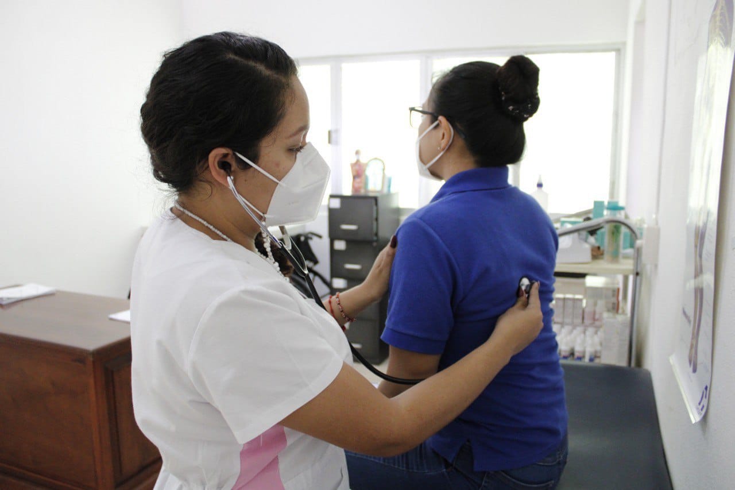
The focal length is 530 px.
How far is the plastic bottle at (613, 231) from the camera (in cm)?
229.7
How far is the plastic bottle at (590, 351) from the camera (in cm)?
225.0
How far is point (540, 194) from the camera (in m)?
3.357
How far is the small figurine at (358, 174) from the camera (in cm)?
414.5
